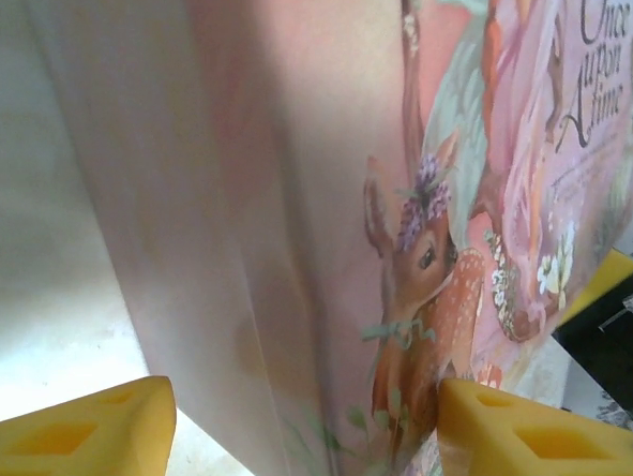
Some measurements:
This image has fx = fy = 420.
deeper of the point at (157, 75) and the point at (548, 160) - the point at (548, 160)
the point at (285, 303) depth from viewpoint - 6.0cm
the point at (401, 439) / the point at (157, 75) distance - 7.6cm
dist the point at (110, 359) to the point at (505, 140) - 12.1cm
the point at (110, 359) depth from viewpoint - 12.2cm
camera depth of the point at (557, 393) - 58.6cm
